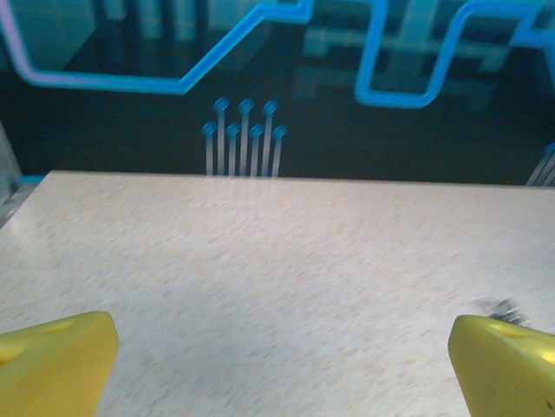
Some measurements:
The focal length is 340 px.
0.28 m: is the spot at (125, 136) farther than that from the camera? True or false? True.
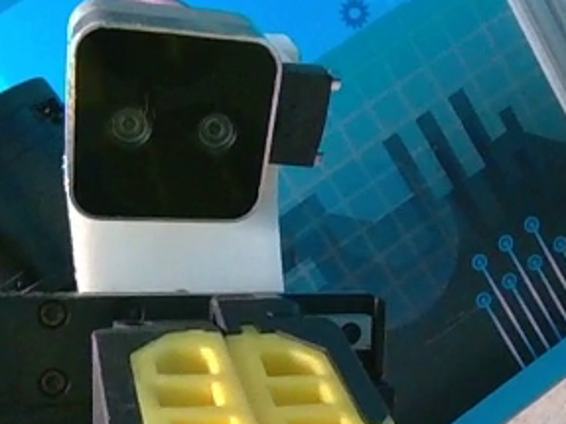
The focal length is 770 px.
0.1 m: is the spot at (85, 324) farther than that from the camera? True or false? True.
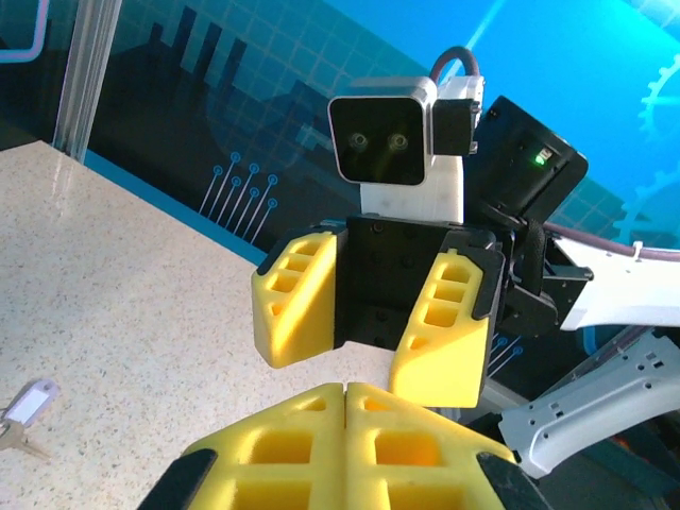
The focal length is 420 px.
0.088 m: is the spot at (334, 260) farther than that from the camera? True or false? True.
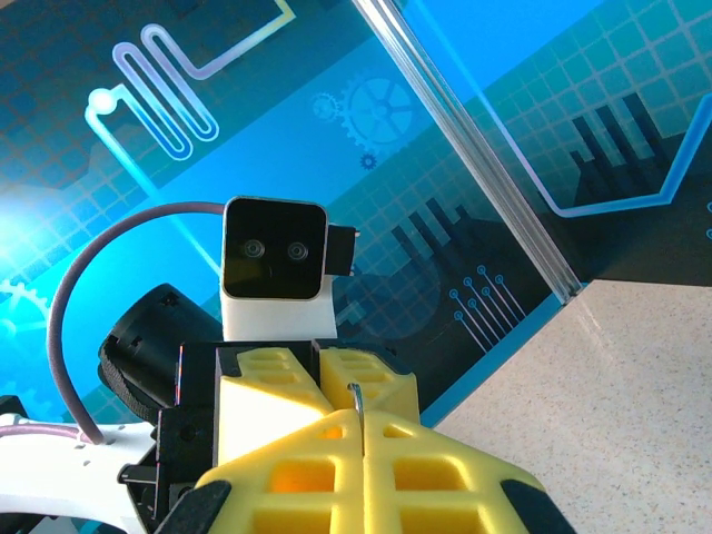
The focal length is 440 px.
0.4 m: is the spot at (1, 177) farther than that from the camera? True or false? True.
